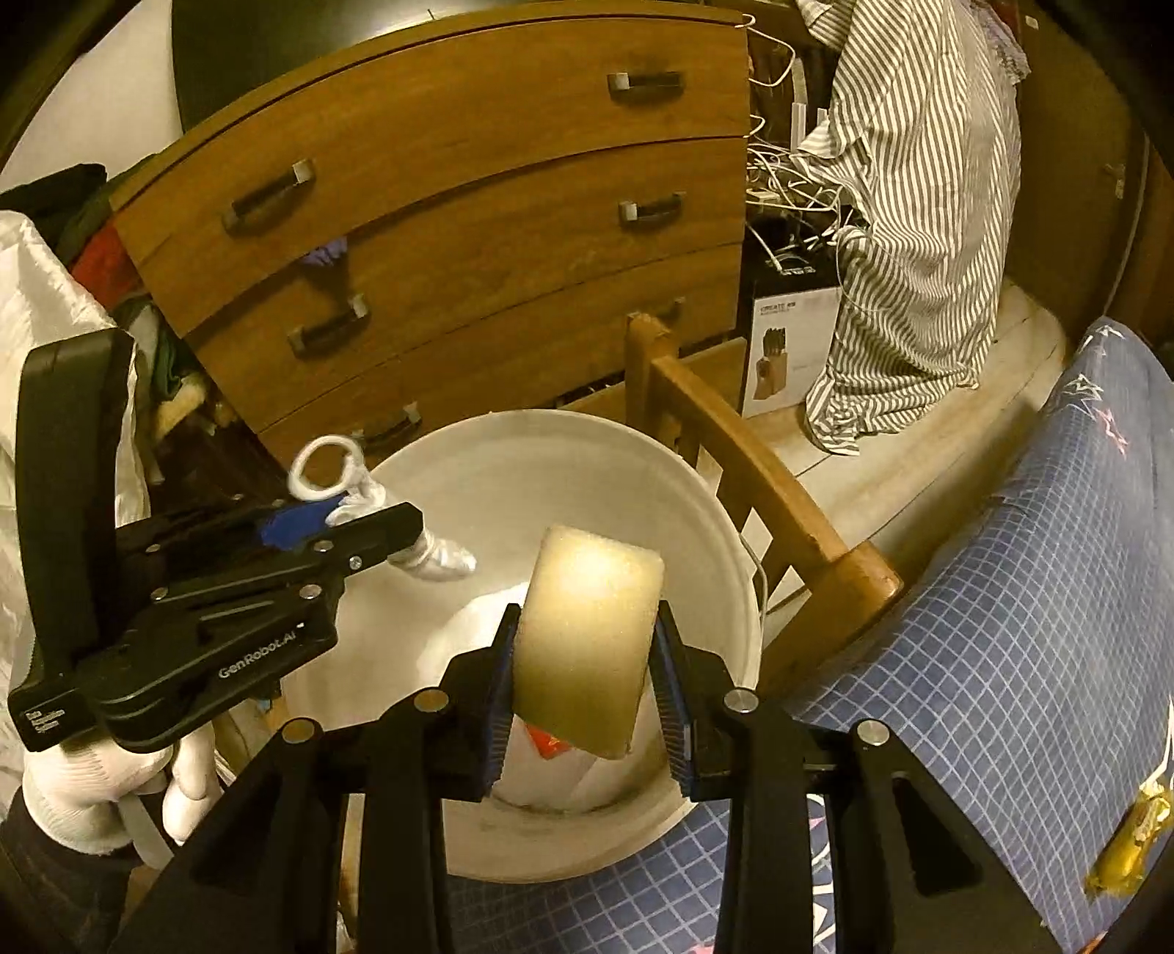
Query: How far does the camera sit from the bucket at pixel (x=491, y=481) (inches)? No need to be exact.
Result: Approximately 10 in
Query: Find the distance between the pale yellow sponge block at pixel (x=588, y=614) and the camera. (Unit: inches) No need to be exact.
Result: Approximately 5 in
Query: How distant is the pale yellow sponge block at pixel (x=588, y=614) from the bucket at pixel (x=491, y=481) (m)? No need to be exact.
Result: Approximately 0.16 m
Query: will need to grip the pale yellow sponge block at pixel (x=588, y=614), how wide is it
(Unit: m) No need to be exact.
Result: Approximately 0.03 m
